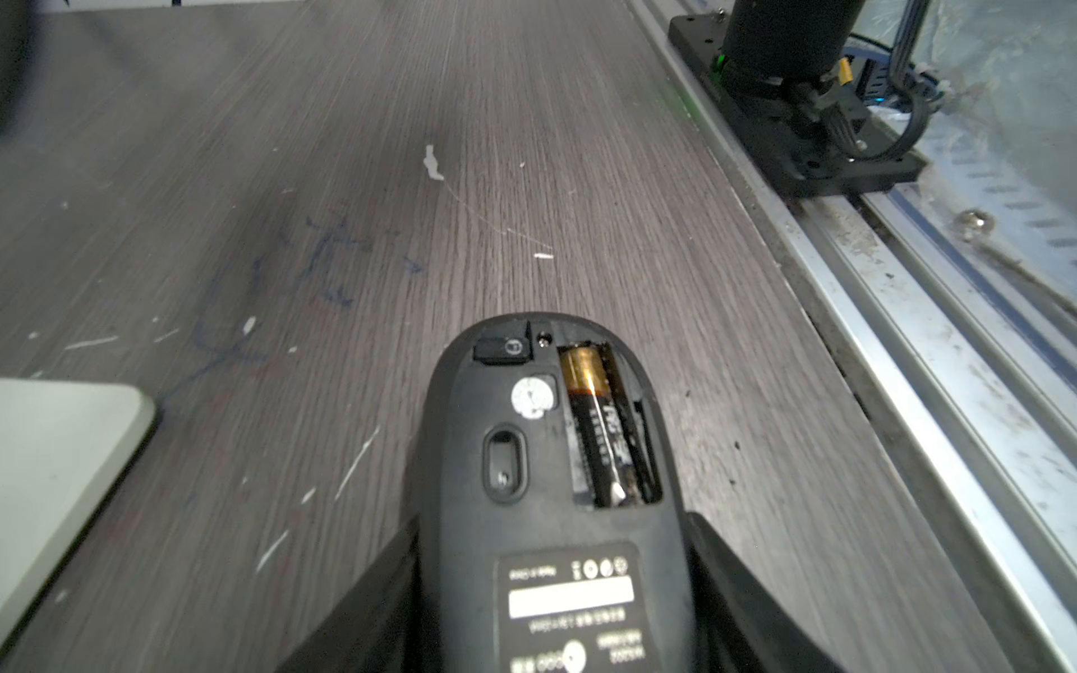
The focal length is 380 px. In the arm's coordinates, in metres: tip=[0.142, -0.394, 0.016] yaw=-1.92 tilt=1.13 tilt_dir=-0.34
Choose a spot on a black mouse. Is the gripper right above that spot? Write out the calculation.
Black mouse: pixel (547, 455)
Where the gripper would land: (549, 536)
Gap right in the picture ≈ 0.001 m
Gap up in the picture ≈ 0.010 m
Picture right, in the arm's axes = (cos(yaw), sin(yaw)) = (cos(-1.92), sin(-1.92)) = (-0.342, -0.940)
Picture up, in the arm's axes = (-sin(yaw), cos(yaw)) = (0.940, -0.342)
Move = gap right × picture right + gap up × picture up = 0.001 × (-0.342, -0.940) + 0.010 × (0.940, -0.342) = (0.009, -0.004) m
Goal = tip + move = (0.142, -0.394) + (0.009, -0.004) = (0.151, -0.398) m
Distance to move = √(0.009² + (-0.004)²) = 0.010 m
Lined up (within 0.02 m)? 0.010 < 0.02, so yes
